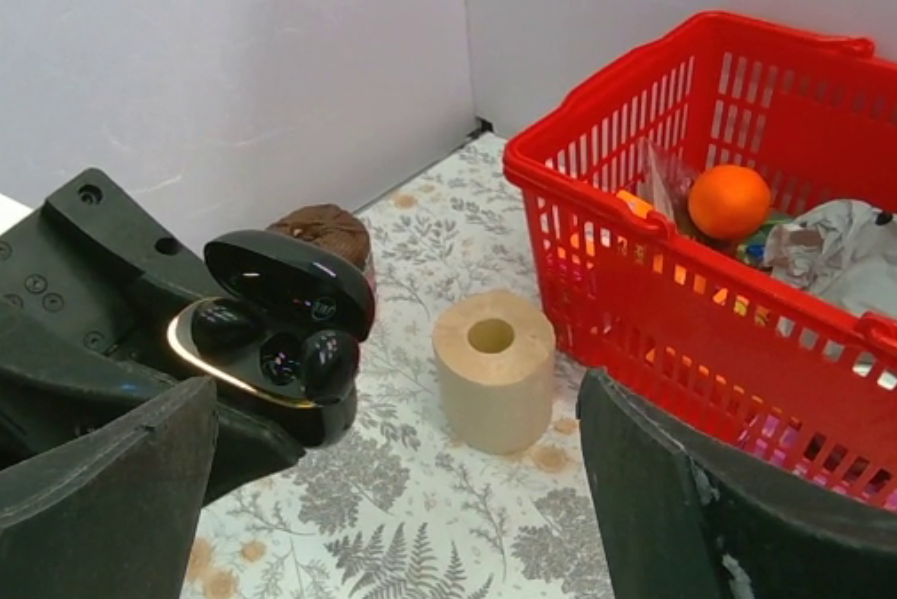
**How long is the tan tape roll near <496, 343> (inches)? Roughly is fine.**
6 in

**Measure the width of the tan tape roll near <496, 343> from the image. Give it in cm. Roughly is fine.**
10 cm

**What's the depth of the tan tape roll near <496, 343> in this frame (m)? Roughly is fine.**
0.62 m

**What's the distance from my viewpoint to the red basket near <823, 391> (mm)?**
465 mm

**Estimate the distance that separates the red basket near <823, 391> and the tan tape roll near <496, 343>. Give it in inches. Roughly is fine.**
10 in

